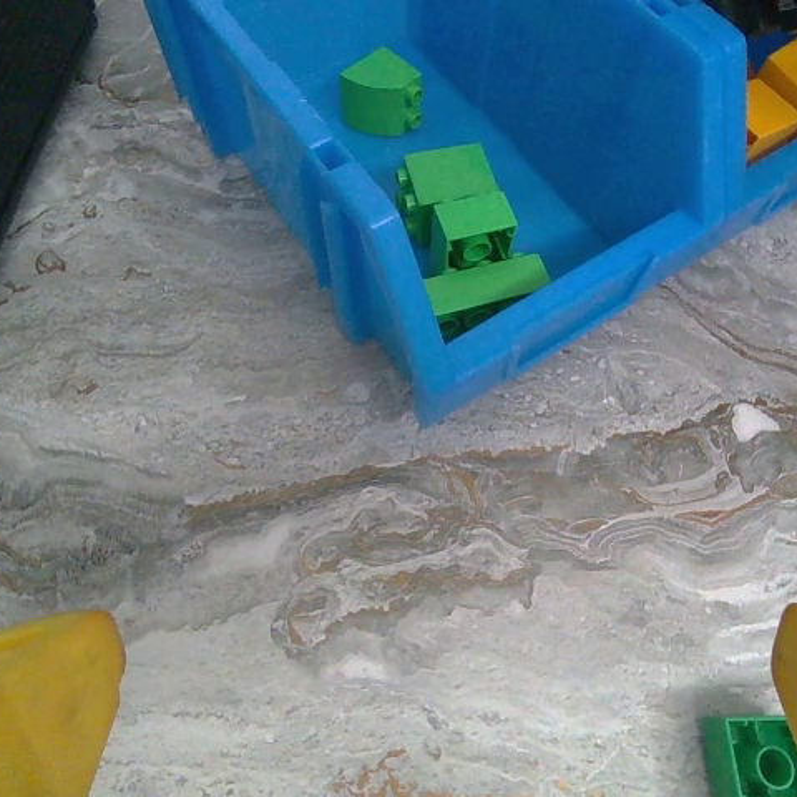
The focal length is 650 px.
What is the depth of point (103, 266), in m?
0.316
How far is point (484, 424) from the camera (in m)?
0.291
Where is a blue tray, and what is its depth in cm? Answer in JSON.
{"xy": [605, 107], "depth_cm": 28.9}
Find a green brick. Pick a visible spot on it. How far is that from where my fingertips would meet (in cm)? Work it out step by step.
Where the fingertips would meet: pixel (444, 644), depth: about 9.3 cm
Green brick: pixel (472, 231), depth: about 27.2 cm
Forward = object depth - fingertip depth = 27.2 - 9.3 = 17.9 cm
Right of the fingertips: about 1.4 cm
Down from the fingertips: about -10.5 cm
Total distance = sqrt(forward^2 + right^2 + down^2) = sqrt(17.9^2 + 1.4^2 + (-10.5)^2) = 20.8 cm
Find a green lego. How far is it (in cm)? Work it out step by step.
Position in the image: (381, 83)
Edges: (341, 92), (422, 92)
Apparent size = 422 - 341 = 81 px
Real size: about 4.2 cm
Depth = focal length * real size / apparent size = 650 * 4.2 / 81 = 33.7 cm
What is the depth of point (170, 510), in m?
0.268
